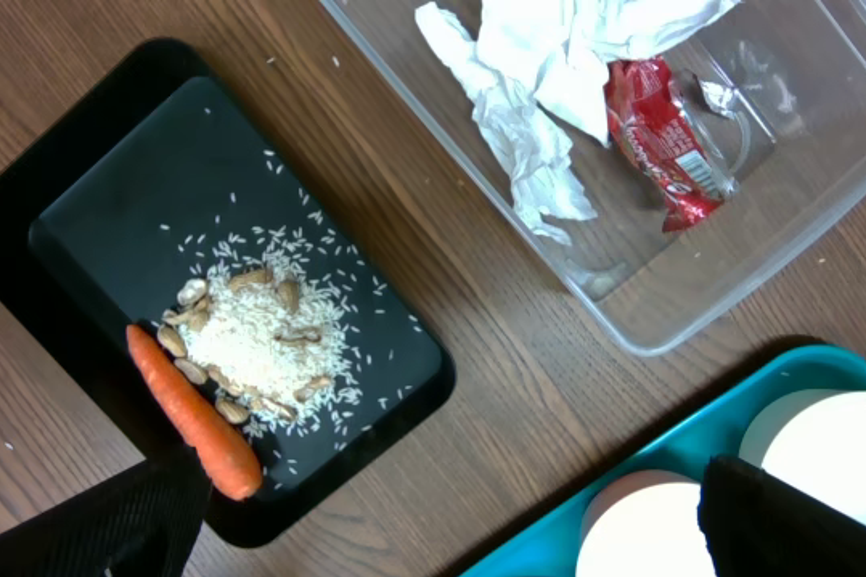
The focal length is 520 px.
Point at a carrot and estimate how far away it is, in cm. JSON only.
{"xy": [230, 463], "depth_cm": 32.6}
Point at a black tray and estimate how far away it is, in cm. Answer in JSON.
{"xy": [155, 147], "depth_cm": 32.9}
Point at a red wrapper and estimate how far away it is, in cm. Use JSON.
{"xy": [651, 129], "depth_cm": 30.9}
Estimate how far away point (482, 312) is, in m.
0.345
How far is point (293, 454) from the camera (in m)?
0.352
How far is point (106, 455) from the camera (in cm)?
35.7
